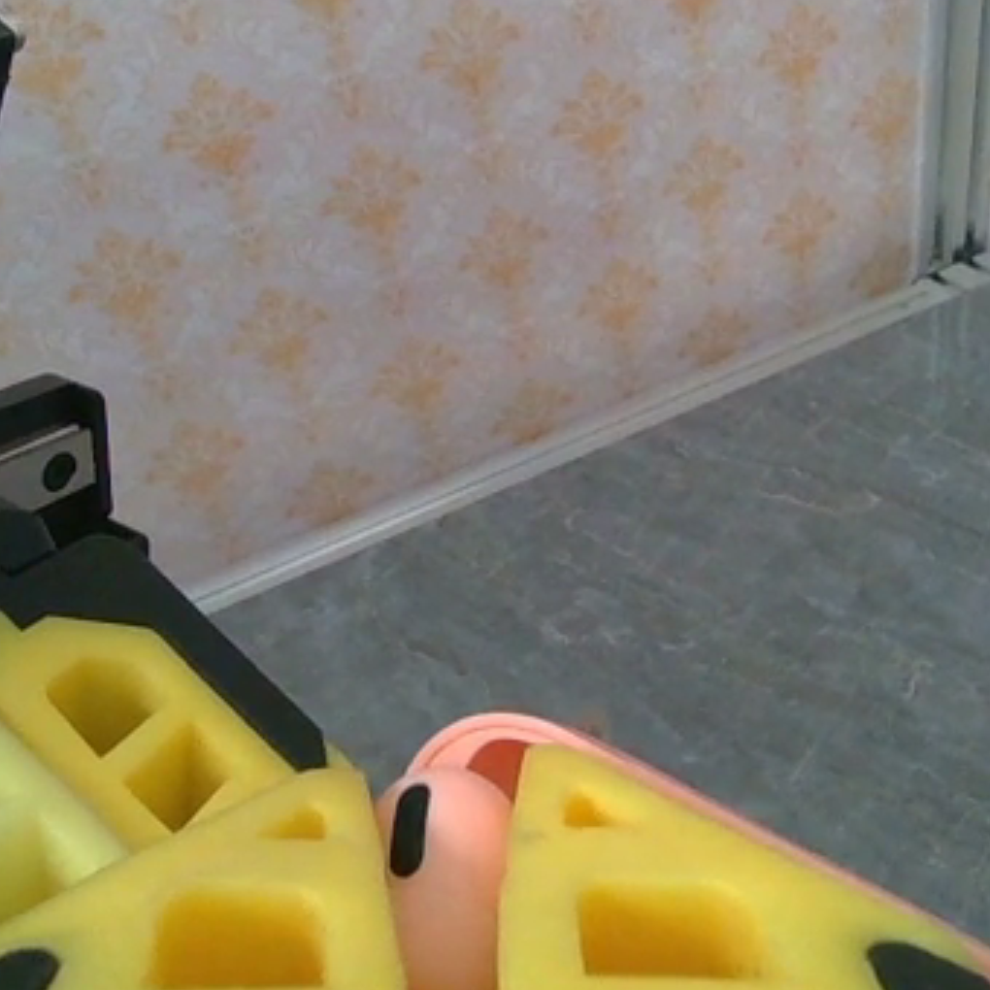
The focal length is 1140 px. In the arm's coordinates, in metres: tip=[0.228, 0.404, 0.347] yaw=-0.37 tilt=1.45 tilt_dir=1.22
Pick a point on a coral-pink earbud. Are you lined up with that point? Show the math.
Coral-pink earbud: pixel (458, 883)
Going straight down, the gripper lands: below the image
Error right in the image ≈ 0.000 m
Error up in the image ≈ -0.008 m, after correcting for the viewing angle (in raw pixels, the point is above the landing spot)
Image right, in the arm's axes = (cos(yaw), sin(yaw)) = (cos(-0.37), sin(-0.37)) = (0.932, -0.362)
Image up, in the arm's axes = (-sin(yaw), cos(yaw)) = (0.362, 0.932)
Move = error right · image right + error up · image up = 0.000 · (0.932, -0.362) + (-0.008) · (0.362, 0.932) = (-0.003, -0.007) m
New position = tip + move = (0.228, 0.404) + (-0.003, -0.007) = (0.225, 0.397) m
Length of the move = √((-0.003)² + (-0.007)²) = 0.008 m
Lined up (within 0.02 m)? 0.008 < 0.02, so yes
